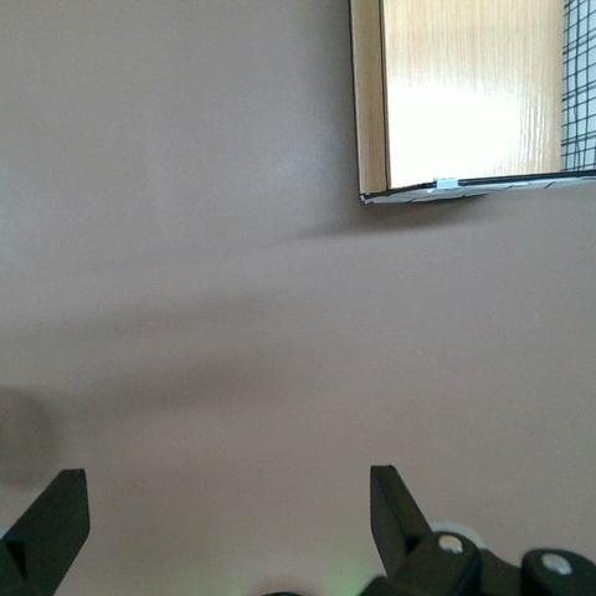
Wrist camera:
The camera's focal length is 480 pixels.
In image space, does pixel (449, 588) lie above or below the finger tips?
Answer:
below
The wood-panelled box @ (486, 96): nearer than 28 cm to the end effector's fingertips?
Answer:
no
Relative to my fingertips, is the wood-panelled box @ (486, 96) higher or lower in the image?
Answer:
higher
